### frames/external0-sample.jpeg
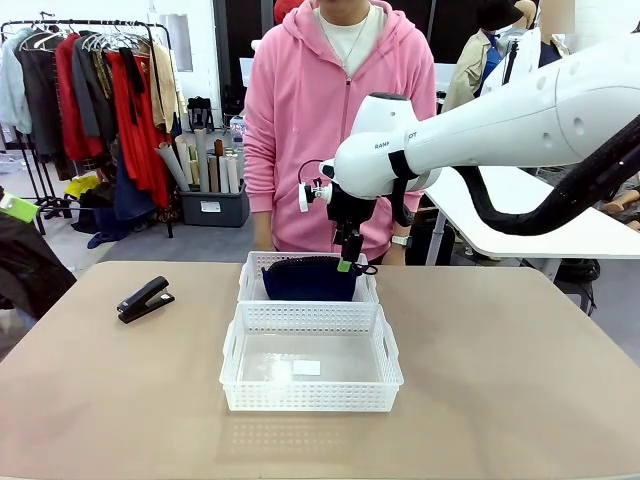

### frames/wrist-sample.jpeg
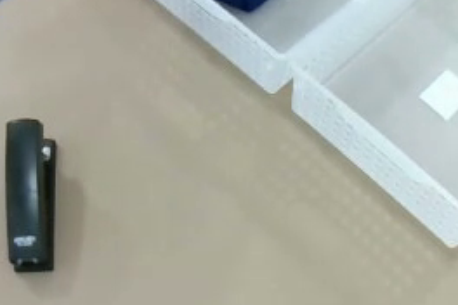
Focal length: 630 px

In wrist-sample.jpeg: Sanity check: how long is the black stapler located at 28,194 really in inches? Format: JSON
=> {"answer_in": 4.7}
